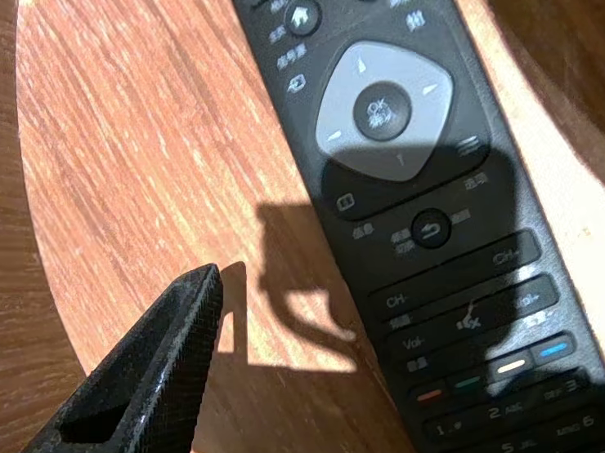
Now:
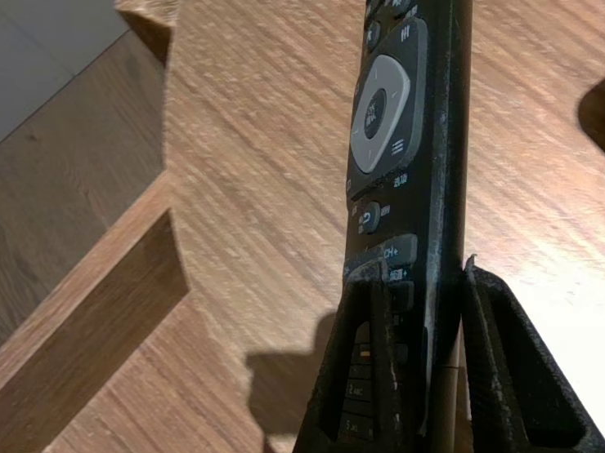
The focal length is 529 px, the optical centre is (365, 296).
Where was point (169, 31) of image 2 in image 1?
out of view
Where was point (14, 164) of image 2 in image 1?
out of view
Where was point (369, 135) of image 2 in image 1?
moved
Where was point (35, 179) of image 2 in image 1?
out of view
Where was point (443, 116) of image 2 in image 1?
moved
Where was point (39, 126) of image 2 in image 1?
out of view
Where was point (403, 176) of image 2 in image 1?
moved
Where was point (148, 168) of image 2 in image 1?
out of view
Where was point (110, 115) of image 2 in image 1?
out of view
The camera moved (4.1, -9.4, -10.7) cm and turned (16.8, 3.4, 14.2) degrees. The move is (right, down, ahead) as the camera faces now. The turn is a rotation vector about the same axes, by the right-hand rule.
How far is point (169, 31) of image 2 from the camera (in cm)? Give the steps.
In image 1: out of view, so can't triangulate
Depth ≈ 19.2 cm
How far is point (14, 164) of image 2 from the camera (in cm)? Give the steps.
In image 1: out of view, so can't triangulate
Depth ≈ 88.1 cm
